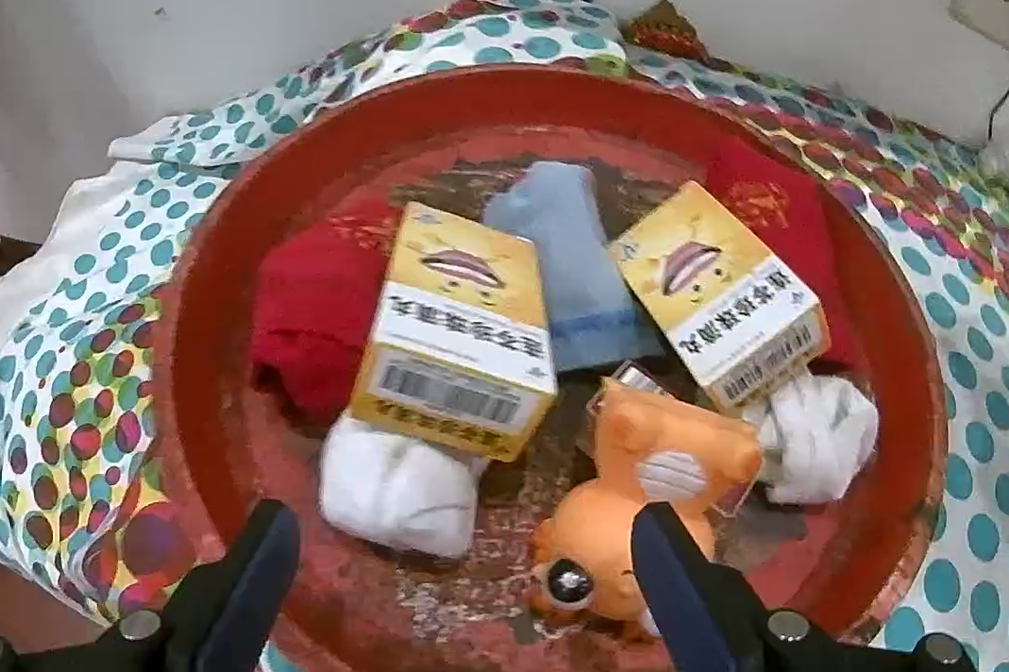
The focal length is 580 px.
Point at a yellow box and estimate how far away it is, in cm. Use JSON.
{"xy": [454, 329], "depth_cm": 15.4}
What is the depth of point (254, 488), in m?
0.198
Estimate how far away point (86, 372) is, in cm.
34.1
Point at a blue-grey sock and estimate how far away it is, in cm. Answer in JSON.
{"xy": [566, 273], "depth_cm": 21.5}
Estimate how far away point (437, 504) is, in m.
0.156
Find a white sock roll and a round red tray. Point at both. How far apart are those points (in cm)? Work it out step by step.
White sock roll: pixel (403, 486), depth ≈ 15.5 cm
Round red tray: pixel (903, 378), depth ≈ 20.0 cm
Offset in the image plane ≈ 21.0 cm
Depth offset = 20.0 - 15.5 = 4.5 cm
Distance = √(offset in the image plane² + depth offset²) = √(21.0² + 4.5²) = 21.5 cm
